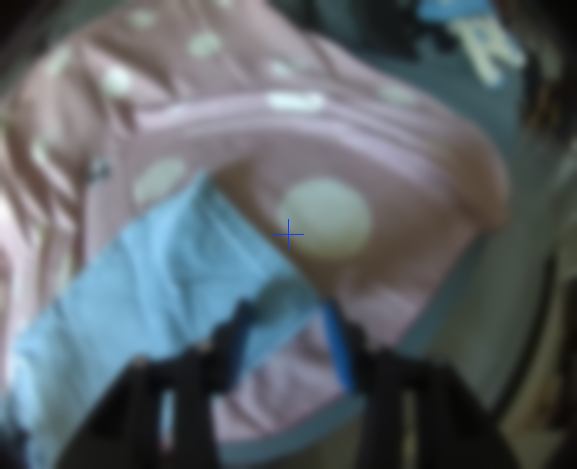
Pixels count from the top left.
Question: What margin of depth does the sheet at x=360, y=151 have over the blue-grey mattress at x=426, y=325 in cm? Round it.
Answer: 5

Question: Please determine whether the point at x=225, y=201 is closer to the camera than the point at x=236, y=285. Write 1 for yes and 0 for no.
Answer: 0

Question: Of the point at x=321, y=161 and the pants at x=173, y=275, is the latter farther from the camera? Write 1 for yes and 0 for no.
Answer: 0

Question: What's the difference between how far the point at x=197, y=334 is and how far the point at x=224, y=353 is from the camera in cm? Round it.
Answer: 6

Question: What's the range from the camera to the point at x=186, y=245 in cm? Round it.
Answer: 15

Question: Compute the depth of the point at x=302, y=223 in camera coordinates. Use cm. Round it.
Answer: 16

